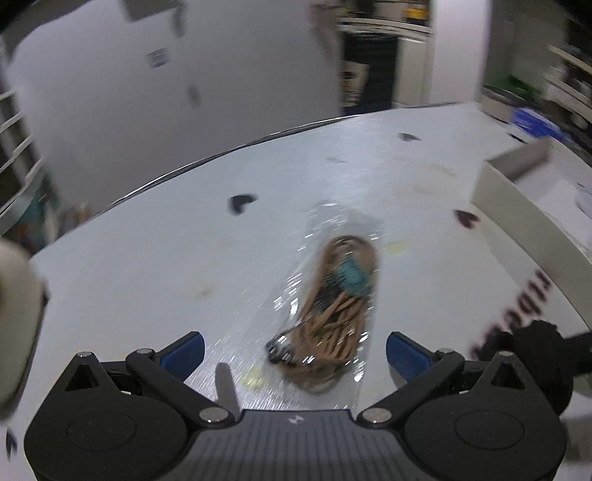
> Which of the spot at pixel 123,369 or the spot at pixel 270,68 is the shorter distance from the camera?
The spot at pixel 123,369
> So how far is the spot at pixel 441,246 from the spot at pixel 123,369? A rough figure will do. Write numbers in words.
Twenty-four centimetres
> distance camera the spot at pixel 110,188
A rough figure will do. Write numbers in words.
Seventy-eight centimetres
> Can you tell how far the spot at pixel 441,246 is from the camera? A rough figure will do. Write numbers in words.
Twenty-two centimetres
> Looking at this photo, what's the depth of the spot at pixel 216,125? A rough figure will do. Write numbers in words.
Eighty-four centimetres
